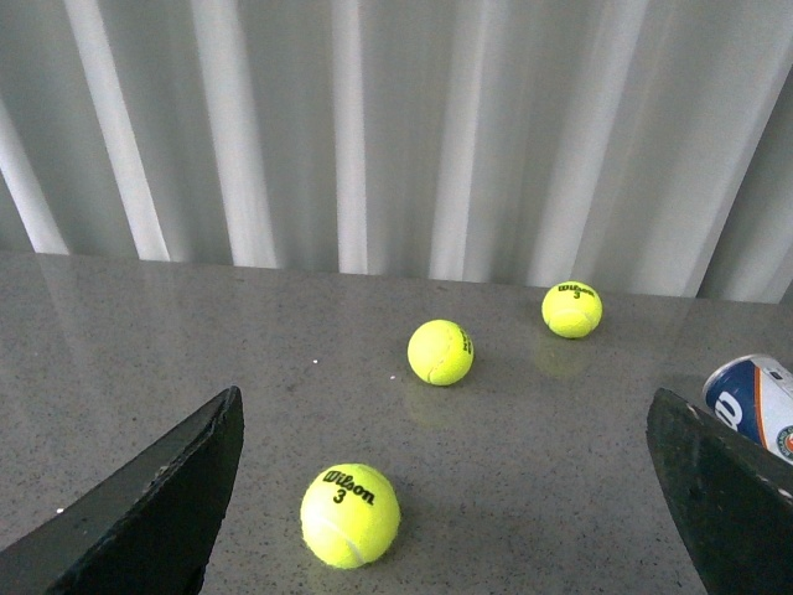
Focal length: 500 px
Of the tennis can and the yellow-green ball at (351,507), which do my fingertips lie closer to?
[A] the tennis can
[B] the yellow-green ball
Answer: B
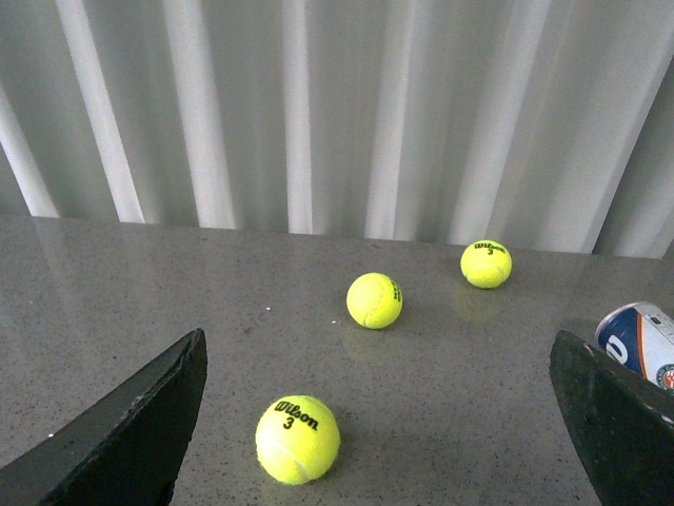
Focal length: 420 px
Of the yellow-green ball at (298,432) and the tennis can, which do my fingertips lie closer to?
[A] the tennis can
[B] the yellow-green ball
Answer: B
